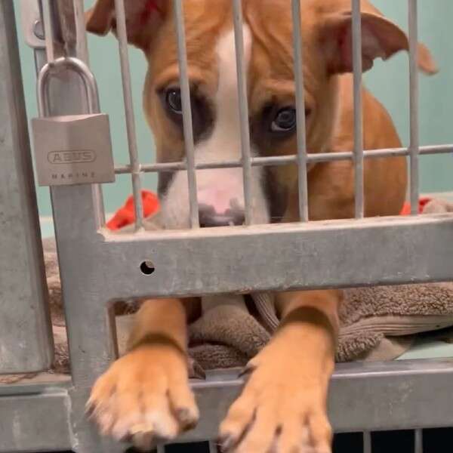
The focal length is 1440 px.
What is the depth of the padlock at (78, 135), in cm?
73.3
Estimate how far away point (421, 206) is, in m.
1.30
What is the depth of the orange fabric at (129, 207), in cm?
134.3
